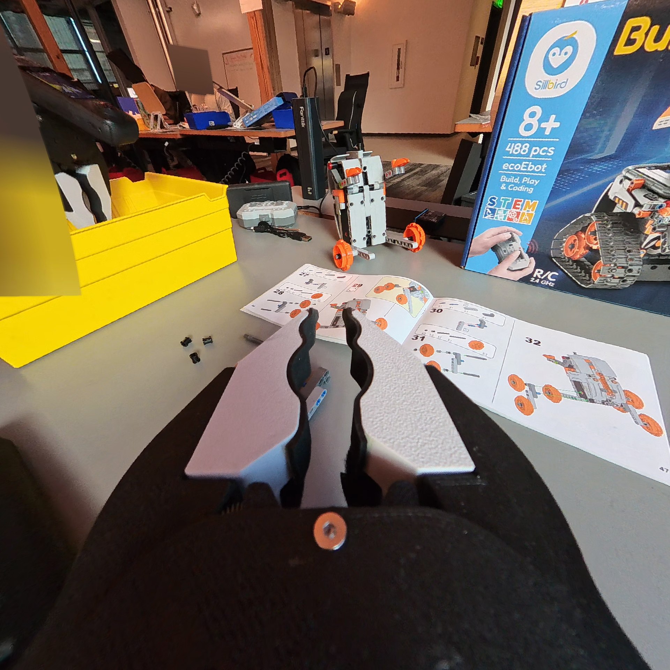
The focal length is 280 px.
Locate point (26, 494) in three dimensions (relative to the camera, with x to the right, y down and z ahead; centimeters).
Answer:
(-18.4, 9.5, 16.8)

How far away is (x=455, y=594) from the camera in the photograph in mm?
43

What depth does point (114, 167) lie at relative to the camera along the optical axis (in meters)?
3.58

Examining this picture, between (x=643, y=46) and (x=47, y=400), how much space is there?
0.53 m

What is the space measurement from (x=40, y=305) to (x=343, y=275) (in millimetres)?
307

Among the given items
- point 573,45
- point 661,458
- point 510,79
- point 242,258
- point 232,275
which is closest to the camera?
point 661,458

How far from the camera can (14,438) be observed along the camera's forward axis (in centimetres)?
21.2

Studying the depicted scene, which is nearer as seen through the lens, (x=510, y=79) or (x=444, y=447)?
(x=444, y=447)

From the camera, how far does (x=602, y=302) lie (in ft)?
0.98

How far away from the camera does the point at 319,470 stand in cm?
18.2

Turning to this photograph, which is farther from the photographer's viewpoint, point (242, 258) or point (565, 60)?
point (242, 258)

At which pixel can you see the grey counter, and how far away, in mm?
(108, 399), 235 mm

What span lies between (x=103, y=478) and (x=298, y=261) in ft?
1.05

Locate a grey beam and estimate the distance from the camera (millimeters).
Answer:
(319,388), 218 millimeters

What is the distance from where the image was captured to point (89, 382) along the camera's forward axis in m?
0.25

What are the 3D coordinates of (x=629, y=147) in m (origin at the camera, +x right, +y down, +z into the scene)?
(0.240, -0.152, 0.228)

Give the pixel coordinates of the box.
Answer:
(579, 162)

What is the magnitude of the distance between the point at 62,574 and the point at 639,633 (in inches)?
10.42

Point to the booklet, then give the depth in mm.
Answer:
(543, 381), 224 mm

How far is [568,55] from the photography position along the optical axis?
0.22 m

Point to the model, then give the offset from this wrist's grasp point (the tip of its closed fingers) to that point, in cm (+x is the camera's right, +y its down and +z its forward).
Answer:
(363, 210), offset (4.0, -15.8, 23.3)

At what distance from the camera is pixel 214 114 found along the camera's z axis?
2.29m
